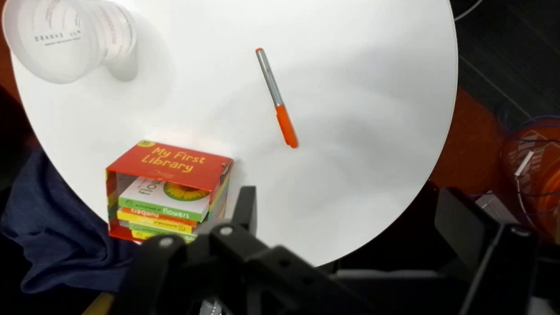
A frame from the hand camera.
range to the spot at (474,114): 115.0 centimeters
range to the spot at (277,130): 46.9 centimeters
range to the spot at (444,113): 43.2 centimeters
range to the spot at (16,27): 33.6 centimeters
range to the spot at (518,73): 107.2 centimeters
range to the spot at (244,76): 44.2 centimeters
